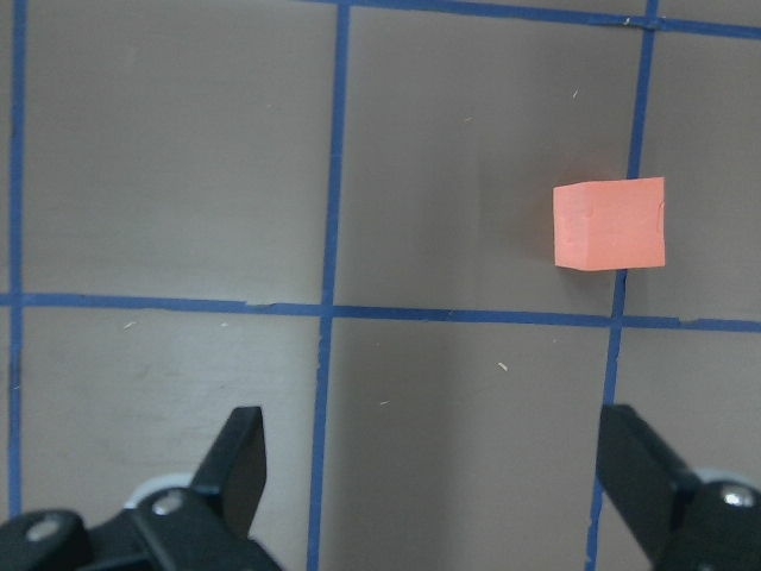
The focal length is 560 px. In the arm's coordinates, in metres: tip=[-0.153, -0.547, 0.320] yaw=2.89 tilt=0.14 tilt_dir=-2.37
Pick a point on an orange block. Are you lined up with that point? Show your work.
Orange block: pixel (609, 220)
Spot straight below the gripper: (387, 301)
Gap right in the image: about 0.155 m
Gap up in the image: about 0.060 m
Image right, in the arm's axes = (cos(yaw), sin(yaw)) = (cos(2.89), sin(2.89)) = (-0.969, 0.249)
Image up, in the arm's axes = (-sin(yaw), cos(yaw)) = (-0.249, -0.969)
Move = gap right * image right + gap up * image up = 0.155 * (-0.969, 0.249) + 0.060 * (-0.249, -0.969) = (-0.165, -0.020) m
New position = tip + move = (-0.153, -0.547) + (-0.165, -0.020) = (-0.318, -0.567) m
Distance to move = sqrt((-0.165)^2 + (-0.020)^2) = 0.166 m
Lined up (within 0.02 m)? 0.166 >= 0.02, so no
